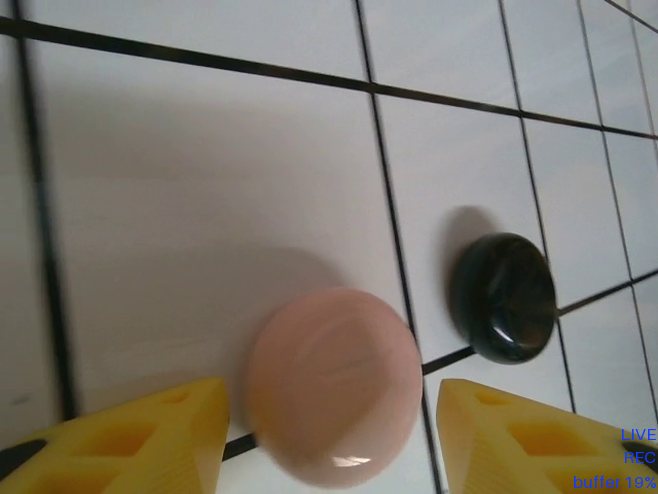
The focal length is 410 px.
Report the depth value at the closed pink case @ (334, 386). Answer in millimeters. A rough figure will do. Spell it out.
Ninety-seven millimetres.
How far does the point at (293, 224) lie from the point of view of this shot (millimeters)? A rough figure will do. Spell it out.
One hundred eighteen millimetres.
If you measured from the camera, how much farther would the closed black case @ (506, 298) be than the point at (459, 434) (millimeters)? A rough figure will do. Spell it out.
Sixty-two millimetres.
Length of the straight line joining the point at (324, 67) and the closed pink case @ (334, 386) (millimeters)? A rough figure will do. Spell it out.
Ninety-eight millimetres.
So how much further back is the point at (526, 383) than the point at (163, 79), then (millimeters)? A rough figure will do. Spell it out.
Seventy-four millimetres.
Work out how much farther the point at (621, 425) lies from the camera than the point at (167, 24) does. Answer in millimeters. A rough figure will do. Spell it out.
One hundred nineteen millimetres.
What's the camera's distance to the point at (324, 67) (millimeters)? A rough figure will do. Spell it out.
One hundred thirty-two millimetres.
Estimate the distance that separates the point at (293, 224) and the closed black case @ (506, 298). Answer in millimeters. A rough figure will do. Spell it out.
Seventy-nine millimetres.
